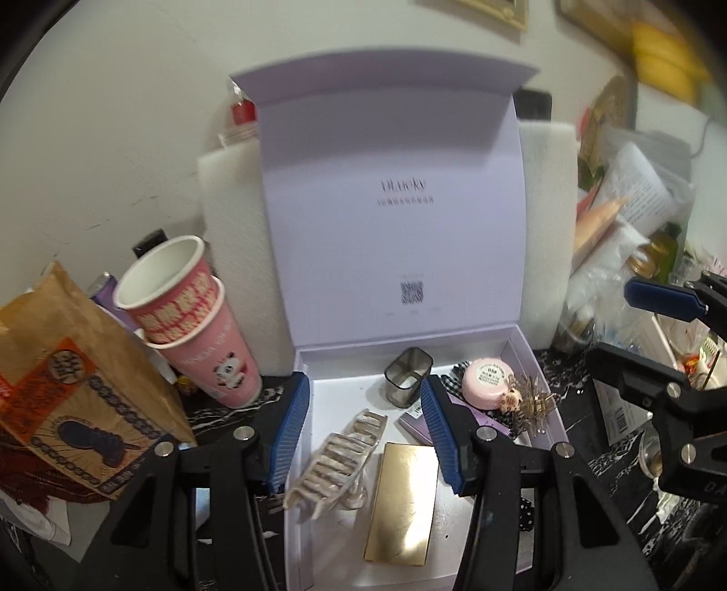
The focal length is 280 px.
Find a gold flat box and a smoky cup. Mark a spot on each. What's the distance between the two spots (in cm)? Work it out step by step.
Gold flat box: pixel (402, 500), depth ≈ 16.8 cm
Smoky cup: pixel (408, 374), depth ≈ 24.2 cm
Offset in the image plane ≈ 8.3 cm
Depth offset = 24.2 − 16.8 = 7.4 cm
Total distance = √(offset in the image plane² + depth offset²) = √(8.3² + 7.4²) = 11.1 cm
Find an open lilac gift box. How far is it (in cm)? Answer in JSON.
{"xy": [470, 250], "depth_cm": 22.3}
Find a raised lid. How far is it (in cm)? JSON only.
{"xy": [390, 205], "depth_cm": 20.9}
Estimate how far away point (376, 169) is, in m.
0.20
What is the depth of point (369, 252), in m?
0.22
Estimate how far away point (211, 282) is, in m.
0.20
